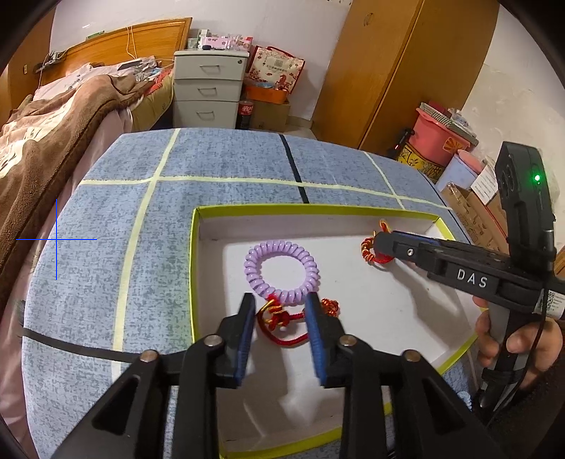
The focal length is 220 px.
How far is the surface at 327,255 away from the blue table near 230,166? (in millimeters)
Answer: 142 millimetres or so.
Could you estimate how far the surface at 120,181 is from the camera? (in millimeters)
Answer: It's 175 millimetres away.
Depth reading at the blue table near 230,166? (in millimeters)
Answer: It's about 226 millimetres away.
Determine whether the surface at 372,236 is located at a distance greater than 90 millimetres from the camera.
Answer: Yes
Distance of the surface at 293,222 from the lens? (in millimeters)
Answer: 169 millimetres, roughly.
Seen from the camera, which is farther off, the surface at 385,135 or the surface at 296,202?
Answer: I think the surface at 385,135.
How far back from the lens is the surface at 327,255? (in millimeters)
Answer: Roughly 177 millimetres.
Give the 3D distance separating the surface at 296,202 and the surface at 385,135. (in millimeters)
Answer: approx 1000 millimetres
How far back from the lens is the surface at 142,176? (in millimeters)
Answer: 188 millimetres from the camera.
